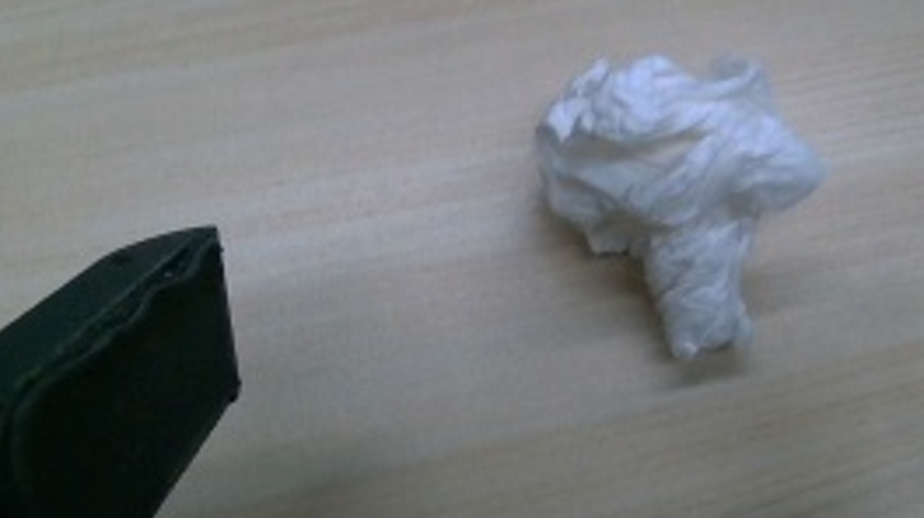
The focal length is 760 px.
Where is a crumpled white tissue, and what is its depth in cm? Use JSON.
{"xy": [680, 180], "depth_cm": 10.7}
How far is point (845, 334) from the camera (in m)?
0.116
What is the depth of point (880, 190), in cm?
12.8
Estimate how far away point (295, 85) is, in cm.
13.6
